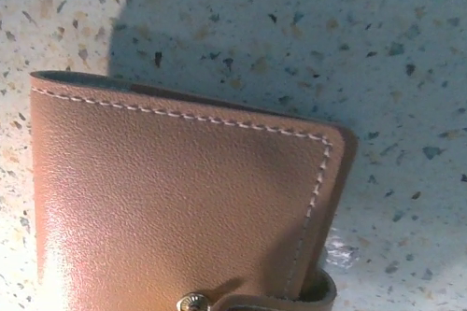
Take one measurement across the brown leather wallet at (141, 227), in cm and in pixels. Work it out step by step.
Real size ≈ 7.2 cm
Edge pixels: (36, 208), (318, 260)
Size in pixels = √((318 - 36)² + (260 - 208)²) = 287 px
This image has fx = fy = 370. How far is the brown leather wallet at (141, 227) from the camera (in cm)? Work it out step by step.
Distance from the camera = focal length × real size / size in pixels = 370 × 7.2 / 287 = 9.3 cm
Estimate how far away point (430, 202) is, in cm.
9.4
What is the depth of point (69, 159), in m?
0.08
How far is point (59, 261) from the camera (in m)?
0.10
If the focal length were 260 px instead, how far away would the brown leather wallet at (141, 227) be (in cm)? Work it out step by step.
Distance from the camera = focal length × real size / size in pixels = 260 × 7.2 / 287 = 6.5 cm
